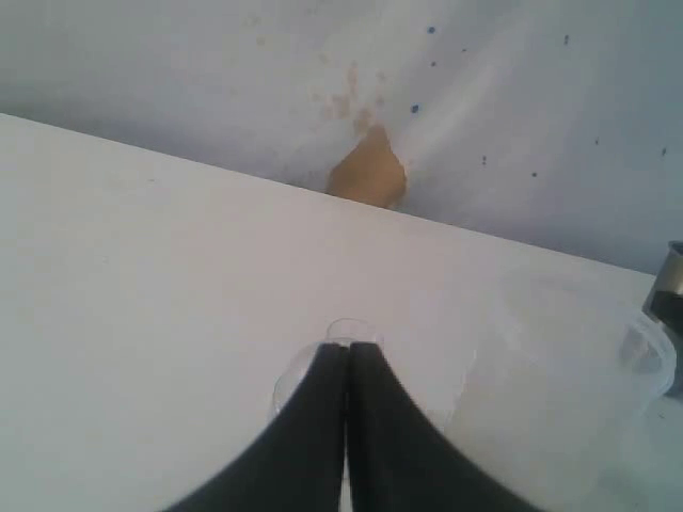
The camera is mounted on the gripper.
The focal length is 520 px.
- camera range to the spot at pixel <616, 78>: 60.7 cm
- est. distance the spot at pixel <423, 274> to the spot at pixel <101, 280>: 31.4 cm
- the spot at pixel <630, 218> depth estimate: 68.6 cm
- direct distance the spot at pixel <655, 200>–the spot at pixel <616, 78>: 17.1 cm
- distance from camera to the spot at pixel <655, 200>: 67.0 cm
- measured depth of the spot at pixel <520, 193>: 69.0 cm
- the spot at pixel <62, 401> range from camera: 32.2 cm
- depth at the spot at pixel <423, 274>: 56.6 cm
